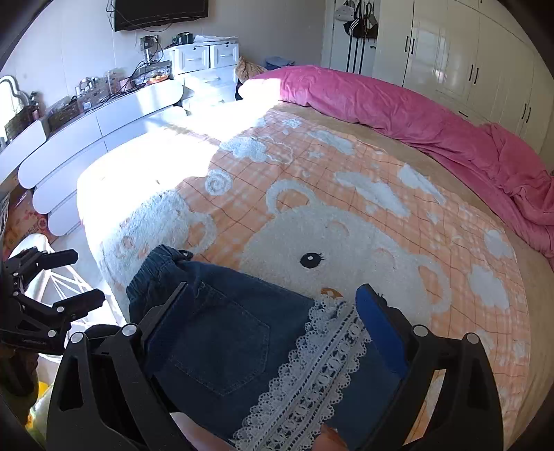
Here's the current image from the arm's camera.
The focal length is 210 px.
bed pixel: x=346, y=195
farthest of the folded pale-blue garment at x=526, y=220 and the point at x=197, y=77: Folded pale-blue garment not visible.
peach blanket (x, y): x=398, y=243
